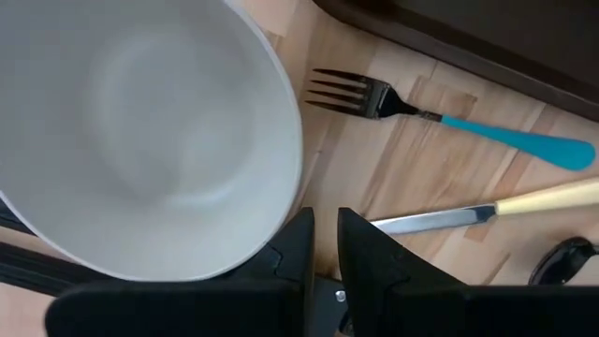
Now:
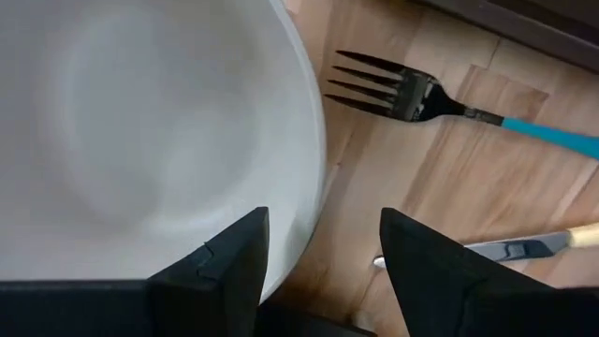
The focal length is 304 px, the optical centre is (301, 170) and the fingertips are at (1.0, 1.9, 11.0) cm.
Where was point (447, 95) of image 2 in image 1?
[401, 98]
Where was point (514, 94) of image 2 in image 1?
[451, 96]
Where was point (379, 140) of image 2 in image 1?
[350, 133]
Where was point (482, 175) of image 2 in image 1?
[430, 159]
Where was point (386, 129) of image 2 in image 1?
[354, 125]
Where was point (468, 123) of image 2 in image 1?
[417, 120]
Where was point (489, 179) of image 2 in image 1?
[436, 162]
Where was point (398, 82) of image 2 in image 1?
[363, 89]
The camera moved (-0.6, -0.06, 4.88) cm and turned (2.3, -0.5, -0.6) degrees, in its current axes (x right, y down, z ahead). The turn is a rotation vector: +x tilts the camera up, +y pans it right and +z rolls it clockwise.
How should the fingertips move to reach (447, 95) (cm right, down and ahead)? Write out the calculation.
In image 1: (401, 98)
Lens distortion: small
Without the rotation = (401, 98) rotated by (-2.3, 0.5, 0.6) degrees = (404, 112)
Shift in x = 404 - 447 = -43 px
Pixels from centre = 404 - 301 = 103 px
Depth = (focal length * move right - pixels from centre * move ahead) / shift = (304 * (-0.6) - 103 * 4.88) / (-43) = (-182.4 - 502.64) / (-43) = -685.04 / (-43) = 15.9 cm
Right of the camera = (x - centre x) * depth / focal length = (447 - 301) * 15.9 / 304 = 7.6 cm
Down from the camera = (y - centre y) * depth / focal length = (95 - 170) * 15.9 / 304 = -3.9 cm
Offset = (right, down, depth) - fingertips = (7.6, -3.9, 15.9) - (1.0, 1.9, 11.0) = (6.6, -5.8, 4.9) cm
Between the fingers? no
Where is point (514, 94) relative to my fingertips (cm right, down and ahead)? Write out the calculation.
In image 1: (451, 96)
Lens distortion: small
Without the rotation = (451, 96) rotated by (-2.3, 0.5, 0.6) degrees = (454, 110)
Shift in x = 454 - 514 = -60 px
Pixels from centre = 454 - 301 = 153 px
Depth = (focal length * move right - pixels from centre * move ahead) / shift = (304 * (-0.6) - 153 * 4.88) / (-60) = (-182.4 - 746.64) / (-60) = -929.04 / (-60) = 15.5 cm
Right of the camera: about 11.0 cm
Down from the camera: about -4.0 cm
Offset = (right, down, depth) - fingertips = (11.0, -4.0, 15.5) - (1.0, 1.9, 11.0) = (10.0, -5.9, 4.5) cm
Between the fingers? no
